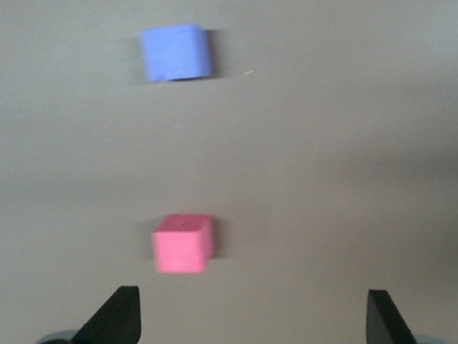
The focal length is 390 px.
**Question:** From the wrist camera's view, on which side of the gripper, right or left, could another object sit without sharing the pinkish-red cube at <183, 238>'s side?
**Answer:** right

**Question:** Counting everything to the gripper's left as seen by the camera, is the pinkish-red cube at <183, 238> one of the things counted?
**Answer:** yes

